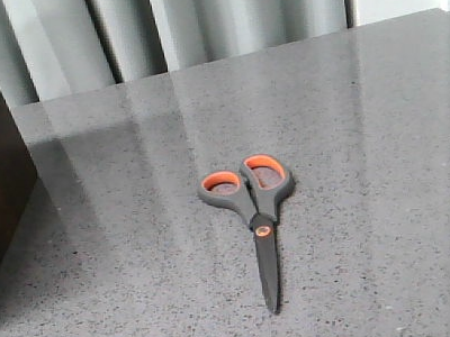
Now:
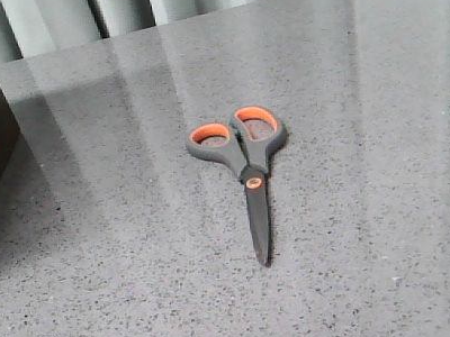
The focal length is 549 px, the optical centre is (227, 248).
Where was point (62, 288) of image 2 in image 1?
[79, 332]
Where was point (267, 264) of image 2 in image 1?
[276, 312]
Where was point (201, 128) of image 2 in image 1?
[212, 175]
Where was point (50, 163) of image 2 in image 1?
[66, 207]
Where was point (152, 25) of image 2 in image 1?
[164, 71]
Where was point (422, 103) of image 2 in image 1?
[423, 155]
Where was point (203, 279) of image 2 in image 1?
[214, 325]
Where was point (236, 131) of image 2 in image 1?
[246, 179]
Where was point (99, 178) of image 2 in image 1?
[114, 222]
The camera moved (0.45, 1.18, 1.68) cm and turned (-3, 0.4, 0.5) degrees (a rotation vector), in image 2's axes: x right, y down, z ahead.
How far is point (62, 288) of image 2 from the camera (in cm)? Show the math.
Match in image 1: (79, 332)
Lens distortion: small
Without the rotation = (79, 332) rotated by (3, -0.4, -0.5) degrees = (76, 304)
Shift in y = 304 − 288 = 16 px
Pixels from centre = 304 − 248 = 56 px
Depth = (focal length × move down − pixels from centre × move ahead) ÷ shift = (549 × 1.18 − 56 × 1.68) ÷ 16 = (647.82 − 94.08) ÷ 16 = 553.74 ÷ 16 = 34.6 cm
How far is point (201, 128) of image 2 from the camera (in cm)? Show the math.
Match in image 1: (212, 175)
Lens distortion: small
Without the rotation = (212, 175) rotated by (3, -0.4, -0.5) degrees = (207, 146)
Shift in y = 146 − 128 = 18 px
Pixels from centre = 146 − 248 = -102 px
Depth = (focal length × move down − pixels from centre × move ahead) ÷ shift = (549 × 1.18 − (-102) × 1.68) ÷ 18 = (647.82 − (-171.36)) ÷ 18 = 819.18 ÷ 18 = 45.5 cm
